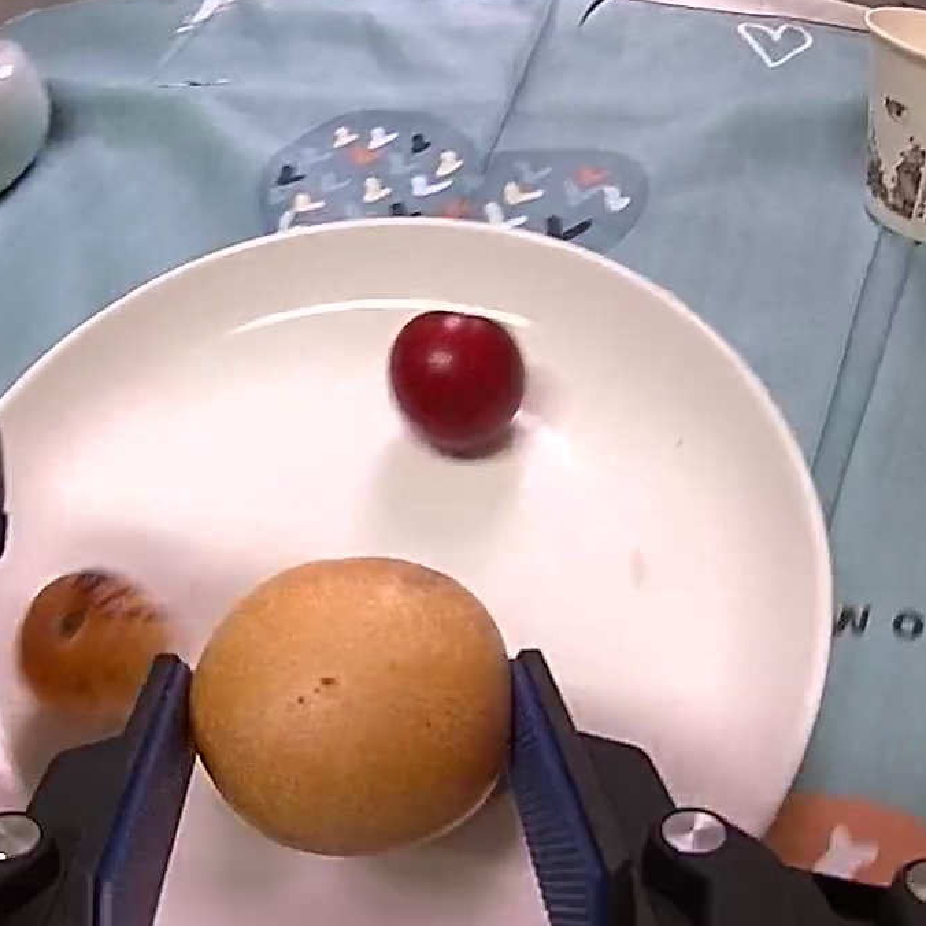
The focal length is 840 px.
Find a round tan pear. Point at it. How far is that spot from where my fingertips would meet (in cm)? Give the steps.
Where the fingertips would meet: at (363, 694), depth ~ 12.9 cm
Round tan pear: at (354, 706), depth ~ 9.8 cm
Ahead = object depth - fingertip depth = 9.8 - 12.9 = -3.1 cm
Right of the fingertips ~ -0.1 cm
Down from the fingertips ~ -0.7 cm
Distance = sqrt(ahead**2 + right**2 + down**2) = sqrt((-3.1)**2 + (-0.1)**2 + (-0.7)**2) = 3.2 cm
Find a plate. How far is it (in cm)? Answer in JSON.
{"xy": [710, 528], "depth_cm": 21.2}
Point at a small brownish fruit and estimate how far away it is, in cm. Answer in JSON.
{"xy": [89, 637], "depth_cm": 19.6}
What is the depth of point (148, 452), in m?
0.273
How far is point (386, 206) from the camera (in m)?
0.341
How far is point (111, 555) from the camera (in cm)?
25.3
